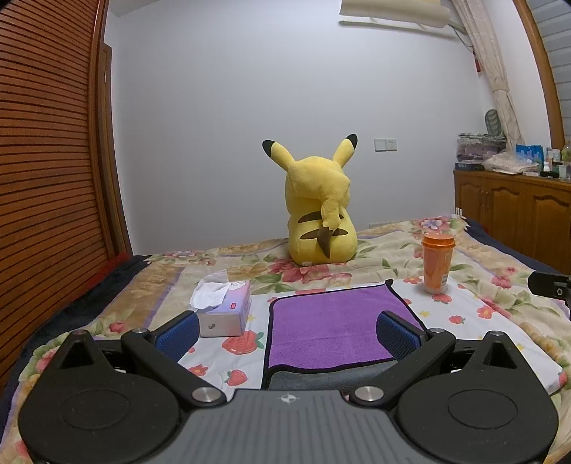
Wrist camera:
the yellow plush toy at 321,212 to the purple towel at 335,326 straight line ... 435 millimeters
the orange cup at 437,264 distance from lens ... 556 millimeters
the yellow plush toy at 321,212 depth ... 863 millimeters
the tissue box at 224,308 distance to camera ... 513 millimeters
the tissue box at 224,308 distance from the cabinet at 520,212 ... 1652 millimeters
